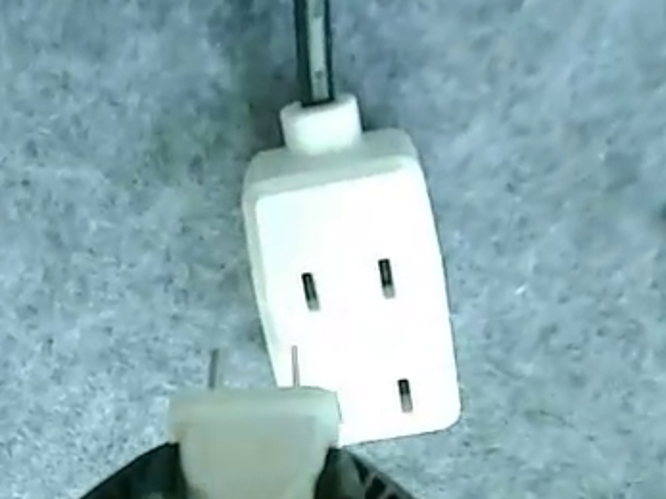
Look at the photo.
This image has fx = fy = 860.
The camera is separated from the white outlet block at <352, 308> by 13.8 centimeters.
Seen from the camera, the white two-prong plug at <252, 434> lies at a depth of 11.9 centimeters.
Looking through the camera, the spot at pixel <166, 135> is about 14.8 centimeters away.
